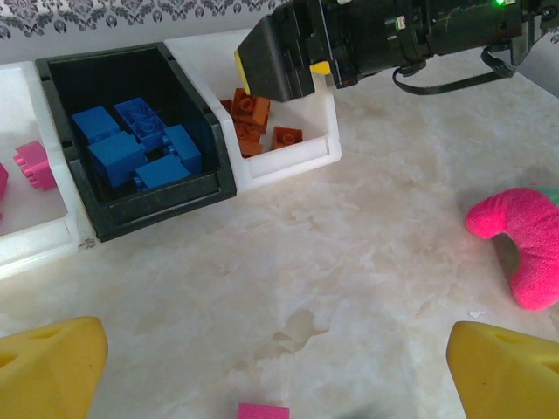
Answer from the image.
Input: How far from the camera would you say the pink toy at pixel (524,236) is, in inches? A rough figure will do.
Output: 12
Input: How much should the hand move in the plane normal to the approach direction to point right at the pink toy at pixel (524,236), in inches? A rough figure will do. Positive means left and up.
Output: [-9, -3]
